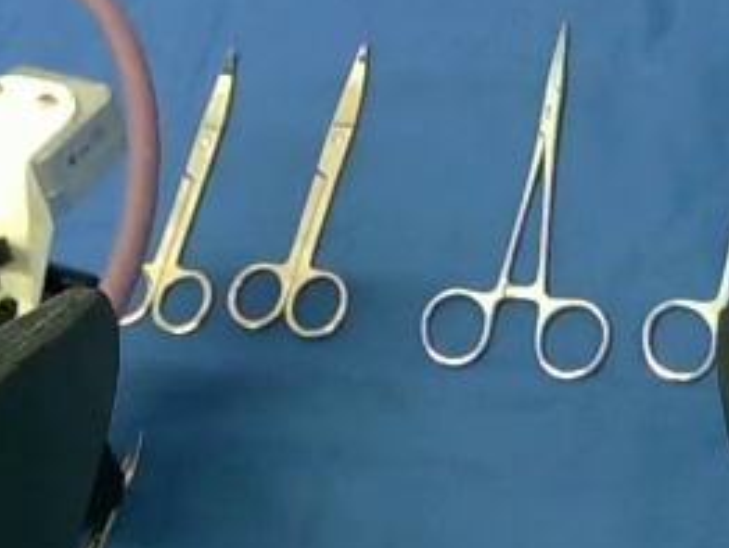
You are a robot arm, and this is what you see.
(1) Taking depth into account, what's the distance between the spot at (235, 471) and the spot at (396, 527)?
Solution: 6.8 cm
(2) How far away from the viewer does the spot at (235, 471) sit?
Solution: 42.8 cm
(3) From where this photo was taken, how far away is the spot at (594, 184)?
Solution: 43.1 cm
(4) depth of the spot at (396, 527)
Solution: 40.2 cm
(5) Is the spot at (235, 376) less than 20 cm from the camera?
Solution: Nope
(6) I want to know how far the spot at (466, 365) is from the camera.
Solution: 41.8 cm
